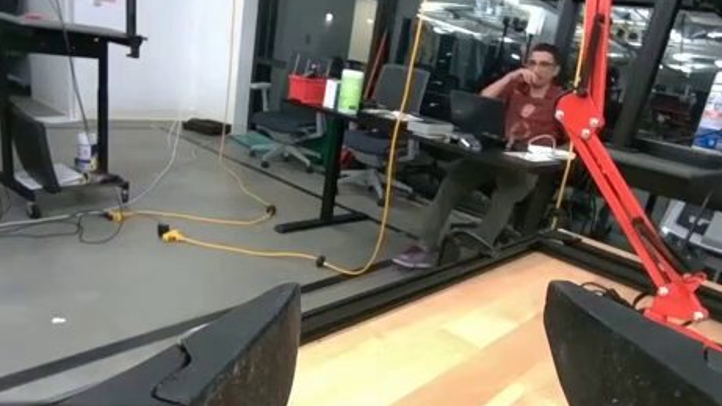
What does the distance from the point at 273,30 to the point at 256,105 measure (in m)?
0.757

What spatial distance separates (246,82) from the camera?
460.7cm

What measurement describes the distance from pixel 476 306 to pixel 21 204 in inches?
108.11

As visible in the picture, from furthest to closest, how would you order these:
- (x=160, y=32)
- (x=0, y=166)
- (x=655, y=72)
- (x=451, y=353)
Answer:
1. (x=160, y=32)
2. (x=0, y=166)
3. (x=655, y=72)
4. (x=451, y=353)

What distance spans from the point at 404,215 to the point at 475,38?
4.590 feet

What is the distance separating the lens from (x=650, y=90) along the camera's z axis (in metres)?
1.071

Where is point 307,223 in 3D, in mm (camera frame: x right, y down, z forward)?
(-314, 123, 3042)

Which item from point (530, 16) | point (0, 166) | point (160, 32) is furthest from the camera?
point (160, 32)

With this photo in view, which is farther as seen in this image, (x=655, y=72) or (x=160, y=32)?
(x=160, y=32)

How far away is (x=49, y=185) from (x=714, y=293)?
275.6 cm

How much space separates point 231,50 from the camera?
4.427m

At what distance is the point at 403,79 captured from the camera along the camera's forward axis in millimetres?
3410

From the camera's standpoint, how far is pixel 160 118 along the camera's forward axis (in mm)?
4402

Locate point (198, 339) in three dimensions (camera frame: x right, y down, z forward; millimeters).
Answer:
(-25, 21, 77)

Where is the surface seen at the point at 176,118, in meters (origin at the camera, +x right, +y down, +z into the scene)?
(-1.603, -0.733, 4.490)

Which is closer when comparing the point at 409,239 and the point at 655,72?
the point at 655,72

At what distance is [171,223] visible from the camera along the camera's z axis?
2747 mm

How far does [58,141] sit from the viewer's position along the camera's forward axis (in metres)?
3.225

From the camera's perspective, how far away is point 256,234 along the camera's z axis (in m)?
2.776

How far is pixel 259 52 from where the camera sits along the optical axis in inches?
187.10

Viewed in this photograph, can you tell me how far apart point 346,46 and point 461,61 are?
1.127m

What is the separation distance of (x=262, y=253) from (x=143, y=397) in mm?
2558

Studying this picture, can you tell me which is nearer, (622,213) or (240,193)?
(622,213)
